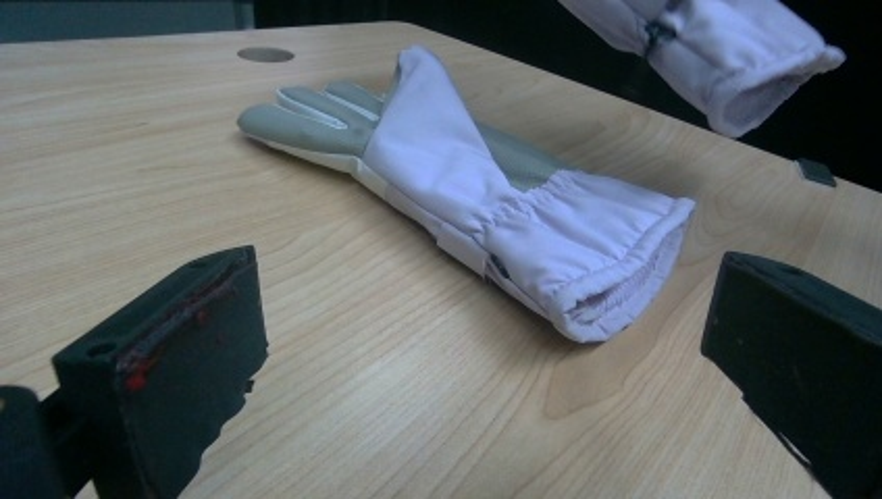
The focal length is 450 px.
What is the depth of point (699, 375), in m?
0.172
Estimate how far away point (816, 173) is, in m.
0.347
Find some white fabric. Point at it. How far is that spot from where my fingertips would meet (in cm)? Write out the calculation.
Where the fingertips would meet: at (479, 279), depth ≈ 11.4 cm
White fabric: at (579, 235), depth ≈ 18.2 cm
Forward = object depth - fingertip depth = 18.2 - 11.4 = 6.8 cm
Right of the fingertips ≈ 4.6 cm
Down from the fingertips ≈ -1.3 cm
Distance = sqrt(forward^2 + right^2 + down^2) = sqrt(6.8^2 + 4.6^2 + (-1.3)^2) = 8.3 cm
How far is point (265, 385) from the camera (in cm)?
14.2
